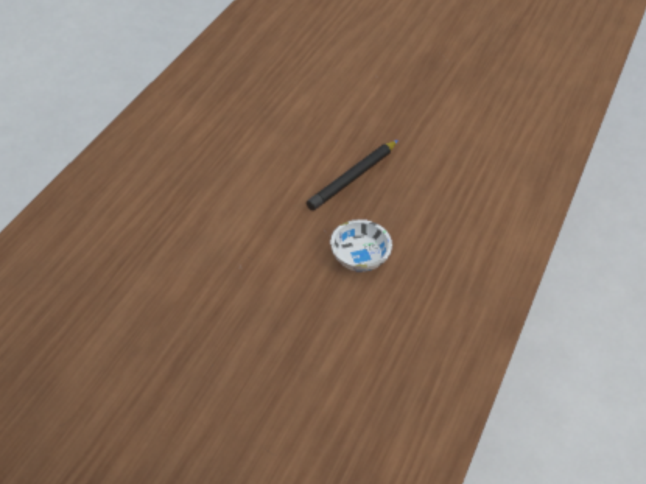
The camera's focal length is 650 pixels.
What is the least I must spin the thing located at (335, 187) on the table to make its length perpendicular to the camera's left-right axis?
40°
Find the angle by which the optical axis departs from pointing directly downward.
39°
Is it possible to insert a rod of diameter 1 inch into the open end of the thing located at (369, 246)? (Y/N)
Y
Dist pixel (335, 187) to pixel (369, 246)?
3 inches
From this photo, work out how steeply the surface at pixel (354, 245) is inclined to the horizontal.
2°
